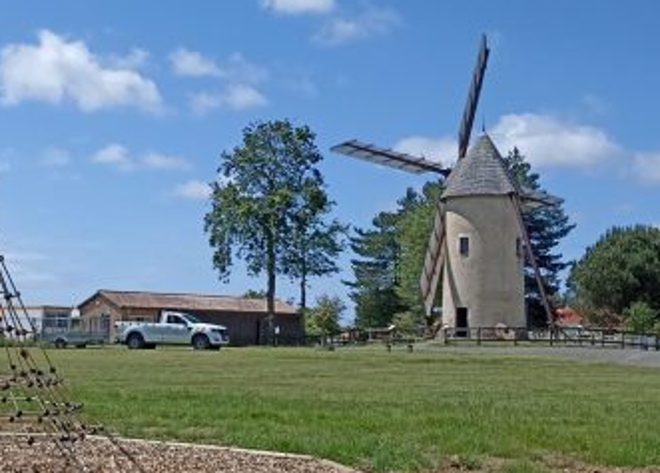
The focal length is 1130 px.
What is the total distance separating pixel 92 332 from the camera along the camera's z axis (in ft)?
225

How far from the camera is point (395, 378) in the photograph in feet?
84.5

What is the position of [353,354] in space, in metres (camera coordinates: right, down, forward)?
(0.85, 4.52, 43.90)

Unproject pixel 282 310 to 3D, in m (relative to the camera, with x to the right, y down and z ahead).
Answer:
(-3.45, 5.23, 80.05)

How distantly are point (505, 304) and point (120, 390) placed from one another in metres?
39.4

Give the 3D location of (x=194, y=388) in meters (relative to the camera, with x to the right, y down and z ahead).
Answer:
(-2.48, 2.78, 20.49)

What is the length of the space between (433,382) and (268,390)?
4762 mm

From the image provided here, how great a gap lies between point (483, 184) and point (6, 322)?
50.1 meters

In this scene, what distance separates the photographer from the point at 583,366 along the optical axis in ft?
111

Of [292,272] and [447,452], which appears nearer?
[447,452]

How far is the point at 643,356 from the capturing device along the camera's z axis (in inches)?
1562

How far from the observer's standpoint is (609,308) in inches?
3011

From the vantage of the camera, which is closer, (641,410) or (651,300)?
(641,410)

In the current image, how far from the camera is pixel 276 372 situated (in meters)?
28.1

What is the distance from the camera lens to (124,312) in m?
73.9

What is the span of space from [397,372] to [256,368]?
391 centimetres

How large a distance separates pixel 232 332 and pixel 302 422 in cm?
6368

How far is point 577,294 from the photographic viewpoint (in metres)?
80.8

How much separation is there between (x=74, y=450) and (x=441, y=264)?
168ft

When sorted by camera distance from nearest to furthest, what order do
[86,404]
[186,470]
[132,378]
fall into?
1. [186,470]
2. [86,404]
3. [132,378]

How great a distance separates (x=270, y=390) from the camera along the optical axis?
2051 cm

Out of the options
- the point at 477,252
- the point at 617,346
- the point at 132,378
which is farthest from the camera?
the point at 477,252

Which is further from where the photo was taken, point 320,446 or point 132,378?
point 132,378
